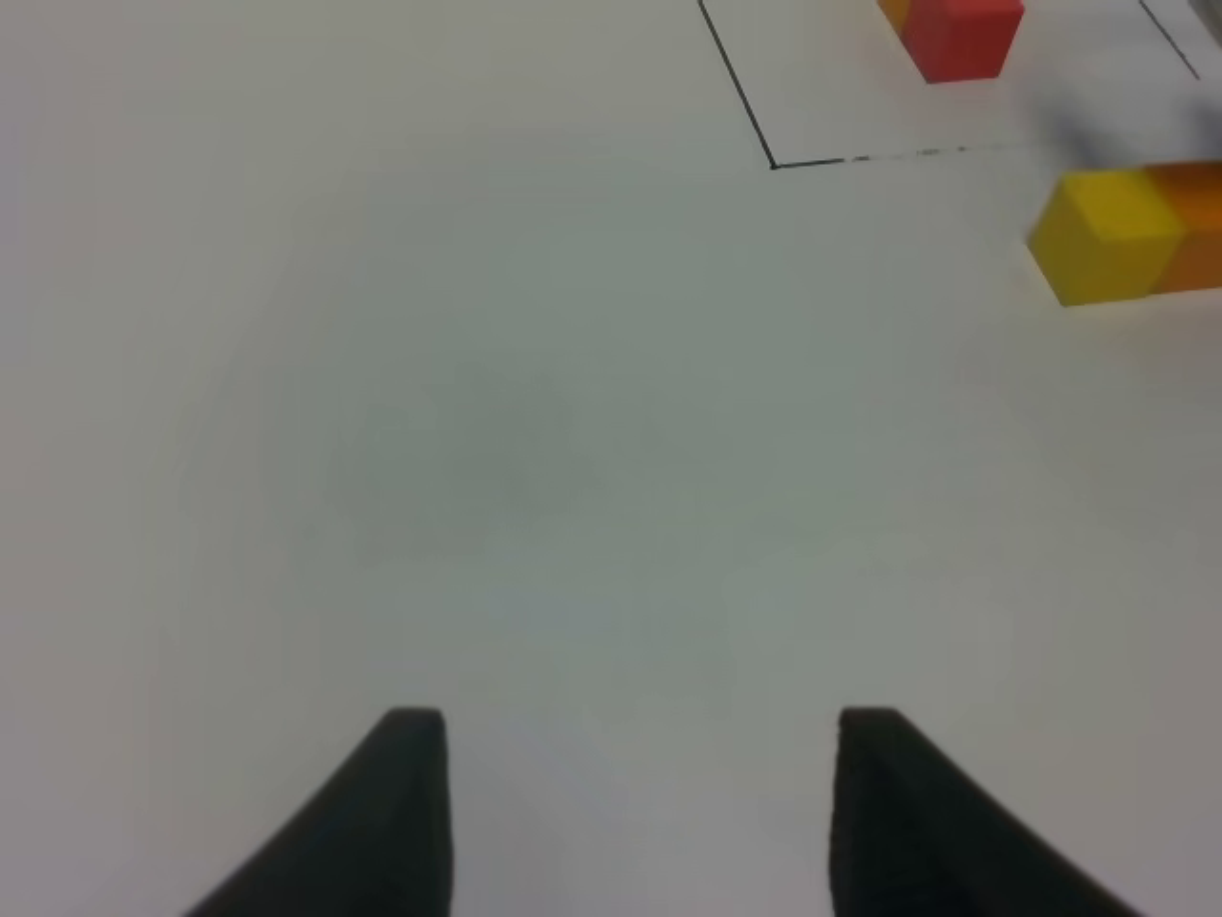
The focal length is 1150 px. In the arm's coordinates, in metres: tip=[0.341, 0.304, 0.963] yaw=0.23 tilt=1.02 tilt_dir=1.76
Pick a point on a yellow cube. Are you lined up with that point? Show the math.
Yellow cube: at (1104, 239)
Going straight down, the gripper lands: below the picture
Error right in the picture ≈ 0.208 m
Error up in the picture ≈ 0.300 m
Picture right, in the arm's axes = (cos(yaw), sin(yaw)) = (cos(0.23), sin(0.23)) = (0.974, 0.228)
Picture up, in the arm's axes = (-sin(yaw), cos(yaw)) = (-0.228, 0.974)
Move = error right * picture right + error up * picture up = 0.208 * (0.974, 0.228) + 0.300 * (-0.228, 0.974) = (0.134, 0.340) m
Goal = tip + move = (0.341, 0.304) + (0.134, 0.340) = (0.475, 0.644) m
Distance to move = sqrt(0.134^2 + 0.340^2) = 0.365 m
Lined up (within 0.02 m)? 0.365 >= 0.02, so no
